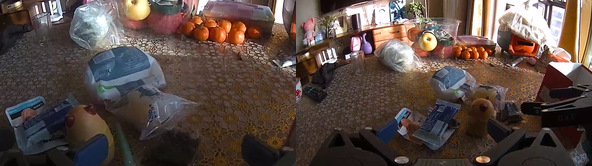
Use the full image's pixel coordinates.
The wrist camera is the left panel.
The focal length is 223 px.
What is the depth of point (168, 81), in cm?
36.9
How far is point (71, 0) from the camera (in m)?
1.81
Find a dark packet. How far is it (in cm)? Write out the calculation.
Location: (174, 150)
Endpoints: (150, 144), (195, 159)
Span in the image = √((195 − 150)² + (159 − 144)²) = 47 px
True span ≈ 5.1 cm
Depth = focal length × true span ÷ span in the image = 223 × 5.1 ÷ 47 = 24.2 cm
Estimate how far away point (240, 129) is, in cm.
27.9
